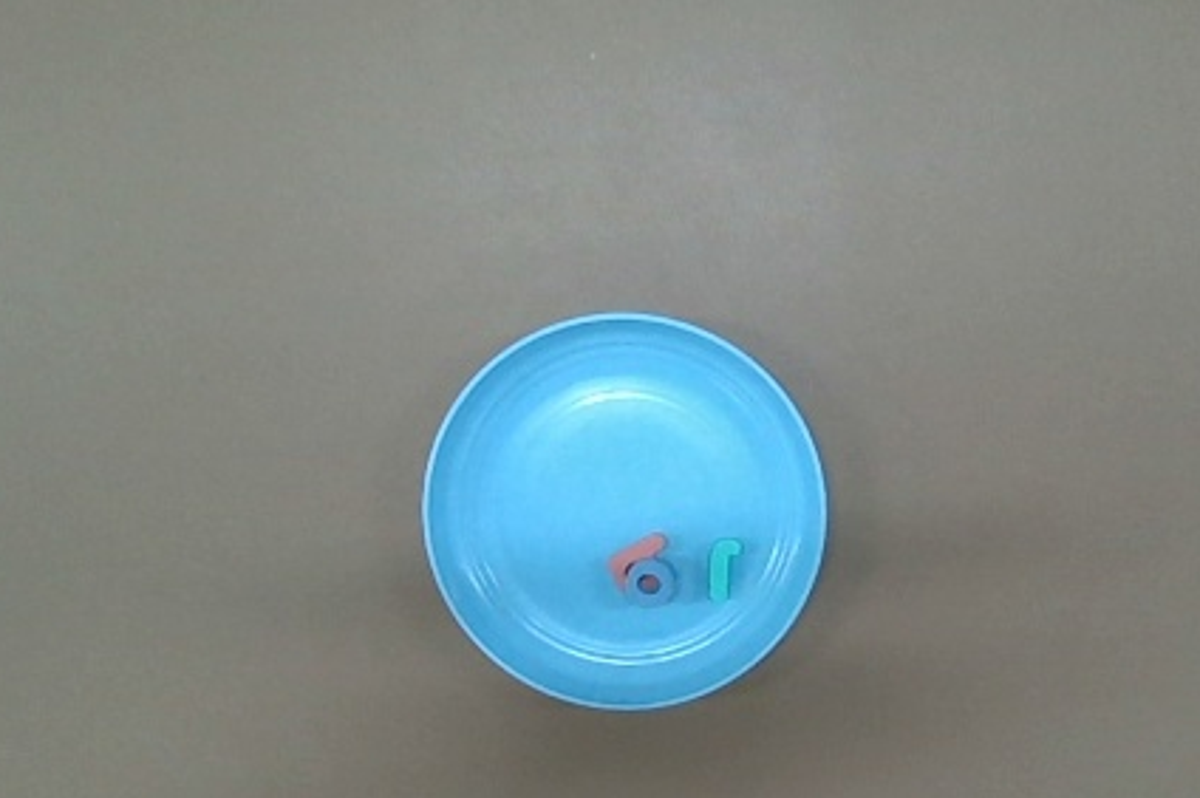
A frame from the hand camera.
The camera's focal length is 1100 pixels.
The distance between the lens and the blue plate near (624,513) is 21.8in.
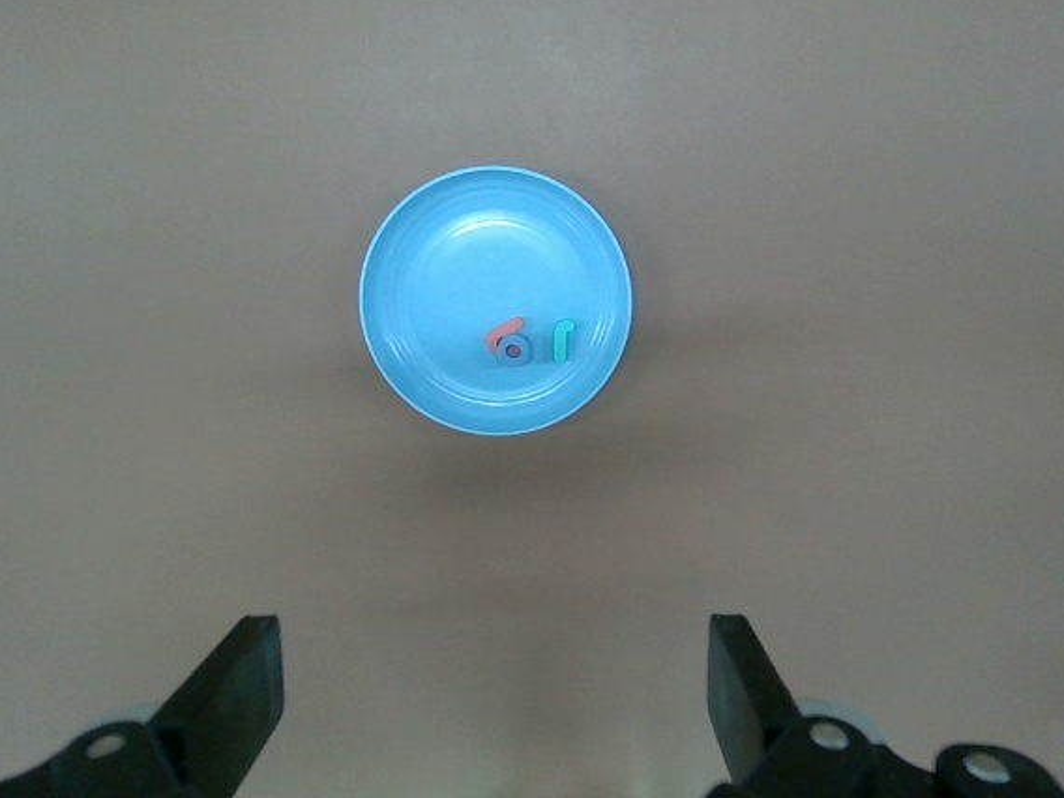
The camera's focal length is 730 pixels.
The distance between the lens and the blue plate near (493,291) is 21.2in.
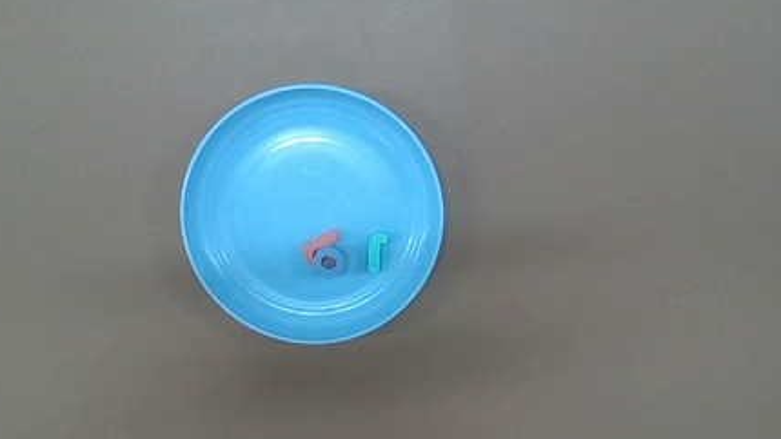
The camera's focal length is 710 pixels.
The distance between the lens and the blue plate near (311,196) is 21.3in.
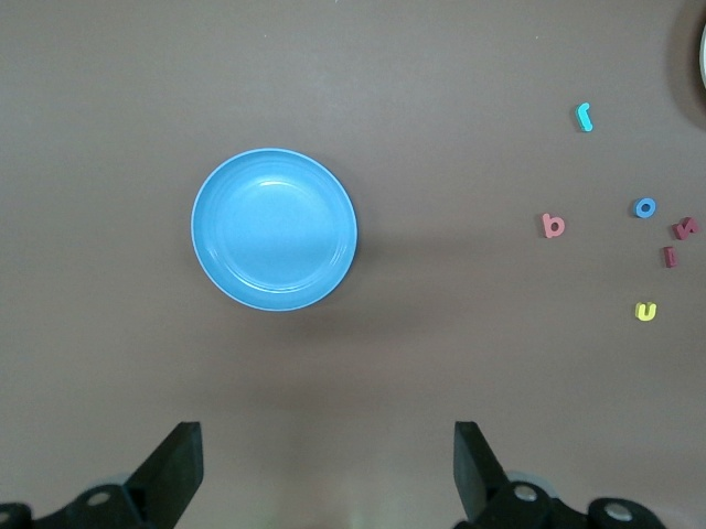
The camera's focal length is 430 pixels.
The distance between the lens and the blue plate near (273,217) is 20.5in.
